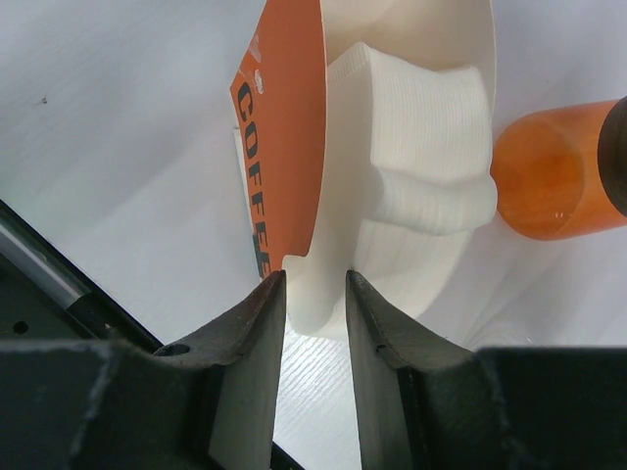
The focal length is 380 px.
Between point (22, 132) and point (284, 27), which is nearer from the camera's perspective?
point (284, 27)

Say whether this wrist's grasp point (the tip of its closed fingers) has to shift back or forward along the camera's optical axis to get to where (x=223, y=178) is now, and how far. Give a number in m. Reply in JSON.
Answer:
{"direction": "forward", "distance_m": 0.069}

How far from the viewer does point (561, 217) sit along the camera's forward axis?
0.751ft

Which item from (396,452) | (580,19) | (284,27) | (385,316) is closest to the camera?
(396,452)

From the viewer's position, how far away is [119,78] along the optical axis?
0.204m

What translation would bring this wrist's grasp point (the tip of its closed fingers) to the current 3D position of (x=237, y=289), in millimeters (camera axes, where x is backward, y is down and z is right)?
(-70, 13, -45)

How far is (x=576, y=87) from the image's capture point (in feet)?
0.924

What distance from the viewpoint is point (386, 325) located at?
0.091m

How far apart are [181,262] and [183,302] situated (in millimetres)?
22

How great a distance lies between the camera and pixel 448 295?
25.3 cm

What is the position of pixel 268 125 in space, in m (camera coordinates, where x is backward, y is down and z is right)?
(-0.147, -0.043, -0.019)

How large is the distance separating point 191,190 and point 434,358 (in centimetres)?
17.8

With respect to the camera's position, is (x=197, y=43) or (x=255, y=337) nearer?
(x=255, y=337)

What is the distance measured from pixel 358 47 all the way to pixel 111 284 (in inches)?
6.74

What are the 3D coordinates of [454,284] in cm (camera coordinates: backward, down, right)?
(-25.4, 3.1, 9.1)

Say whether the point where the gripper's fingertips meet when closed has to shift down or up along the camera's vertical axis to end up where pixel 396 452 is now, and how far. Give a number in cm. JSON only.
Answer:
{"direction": "down", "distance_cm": 2.0}

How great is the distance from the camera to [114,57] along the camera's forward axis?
0.204 meters

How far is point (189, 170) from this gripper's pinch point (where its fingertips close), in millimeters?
109

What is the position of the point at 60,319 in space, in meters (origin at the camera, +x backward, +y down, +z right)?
(-0.192, 0.042, -0.131)

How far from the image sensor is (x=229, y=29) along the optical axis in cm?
21.9

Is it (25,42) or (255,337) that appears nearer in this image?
(255,337)

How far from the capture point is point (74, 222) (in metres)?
0.199

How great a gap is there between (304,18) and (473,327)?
0.729ft

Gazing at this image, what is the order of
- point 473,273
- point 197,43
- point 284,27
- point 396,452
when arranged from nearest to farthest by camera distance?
point 396,452, point 284,27, point 197,43, point 473,273

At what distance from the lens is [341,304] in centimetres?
15.2

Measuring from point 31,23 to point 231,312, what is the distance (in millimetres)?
202

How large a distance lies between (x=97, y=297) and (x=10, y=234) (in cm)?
5.2
